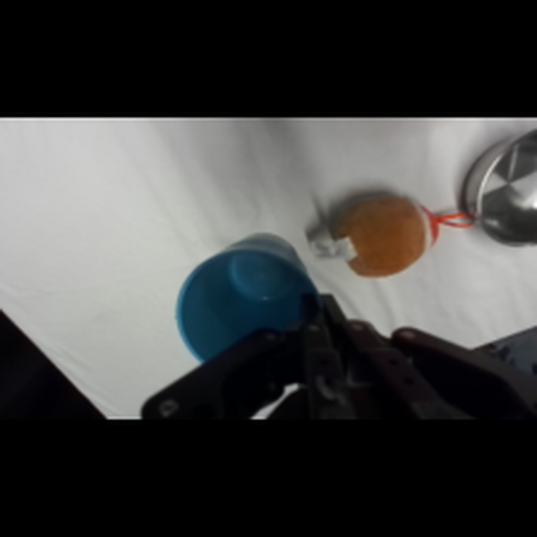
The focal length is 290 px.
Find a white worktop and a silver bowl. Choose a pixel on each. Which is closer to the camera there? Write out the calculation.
White worktop: pixel (109, 204), depth ≈ 39.2 cm
Silver bowl: pixel (509, 190), depth ≈ 34.6 cm
Comparison: 34.6 < 39.2
Answer: silver bowl
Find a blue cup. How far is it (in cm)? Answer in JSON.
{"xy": [243, 300], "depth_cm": 21.0}
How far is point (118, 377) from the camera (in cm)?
51.8
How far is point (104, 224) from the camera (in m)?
0.403
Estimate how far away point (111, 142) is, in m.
0.360
